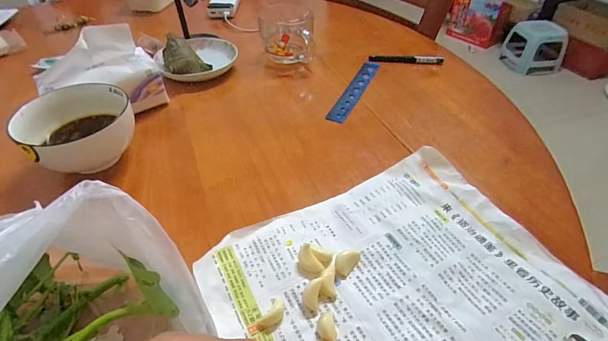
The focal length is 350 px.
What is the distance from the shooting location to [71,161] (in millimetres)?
431

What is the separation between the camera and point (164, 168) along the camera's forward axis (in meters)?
0.481

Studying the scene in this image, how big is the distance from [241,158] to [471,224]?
30.5cm

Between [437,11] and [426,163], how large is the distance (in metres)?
0.539

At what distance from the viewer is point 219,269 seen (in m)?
0.335

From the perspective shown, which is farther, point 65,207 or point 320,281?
point 320,281

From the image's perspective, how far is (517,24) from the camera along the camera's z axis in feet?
7.795

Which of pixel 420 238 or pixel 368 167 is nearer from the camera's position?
pixel 420 238

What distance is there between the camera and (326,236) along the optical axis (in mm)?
387

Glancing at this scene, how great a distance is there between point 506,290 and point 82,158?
1.645 feet

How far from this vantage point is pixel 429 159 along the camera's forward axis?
44.7cm

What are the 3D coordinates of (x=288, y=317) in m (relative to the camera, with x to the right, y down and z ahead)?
(-0.015, 0.135, 0.320)

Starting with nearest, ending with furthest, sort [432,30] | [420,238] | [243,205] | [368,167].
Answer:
1. [420,238]
2. [243,205]
3. [368,167]
4. [432,30]

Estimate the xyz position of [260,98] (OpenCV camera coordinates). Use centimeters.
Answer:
(-7.6, -12.7, 61.5)

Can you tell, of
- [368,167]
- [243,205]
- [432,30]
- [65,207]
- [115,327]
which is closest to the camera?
[65,207]

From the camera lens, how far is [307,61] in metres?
0.673

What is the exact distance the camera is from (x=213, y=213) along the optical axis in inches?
16.44

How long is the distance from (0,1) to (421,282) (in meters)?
1.552

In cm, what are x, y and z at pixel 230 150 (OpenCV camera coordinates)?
(-10.6, -3.0, 50.4)

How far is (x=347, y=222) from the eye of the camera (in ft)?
1.308

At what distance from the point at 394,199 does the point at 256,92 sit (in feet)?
1.119

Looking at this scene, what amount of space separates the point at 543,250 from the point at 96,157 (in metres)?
0.534

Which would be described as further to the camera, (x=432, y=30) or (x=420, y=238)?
(x=432, y=30)
